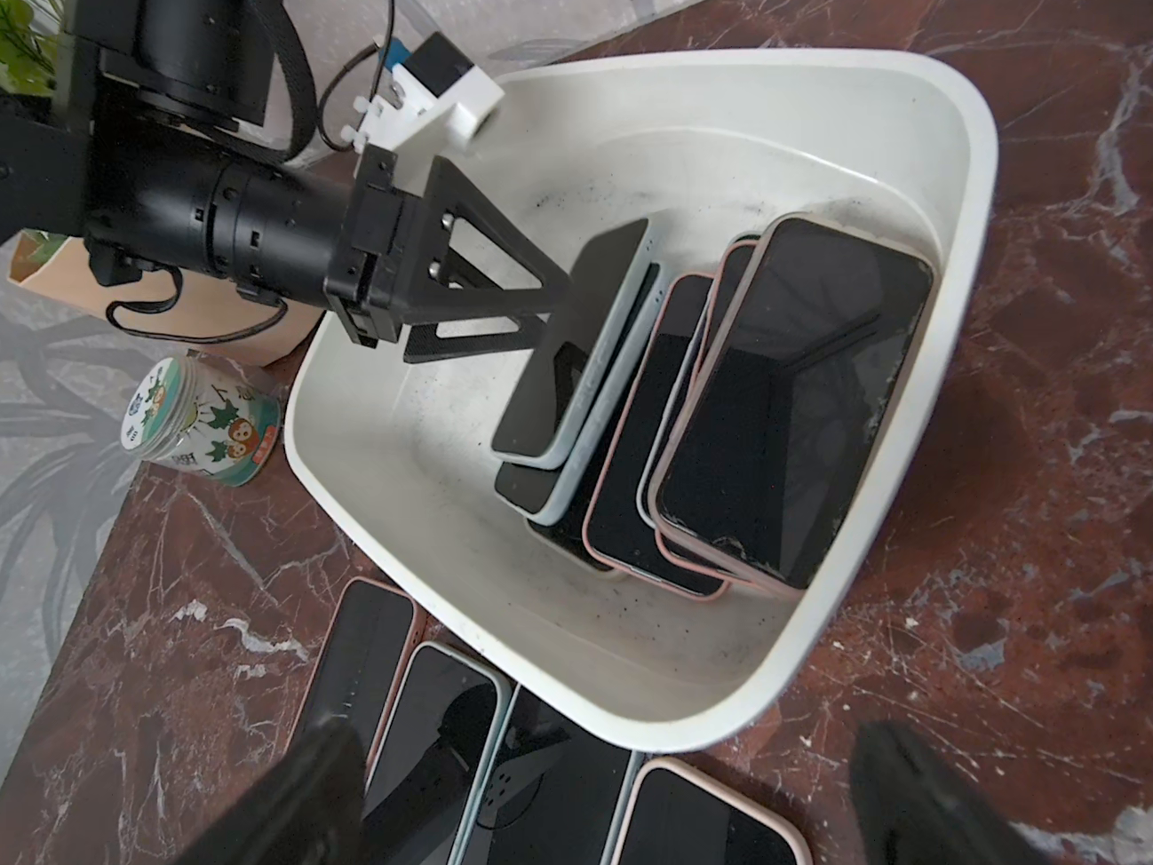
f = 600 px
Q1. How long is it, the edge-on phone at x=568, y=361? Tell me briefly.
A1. It comes to about 14.4 centimetres.

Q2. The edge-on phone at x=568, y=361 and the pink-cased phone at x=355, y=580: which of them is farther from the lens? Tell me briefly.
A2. The pink-cased phone is the more distant one.

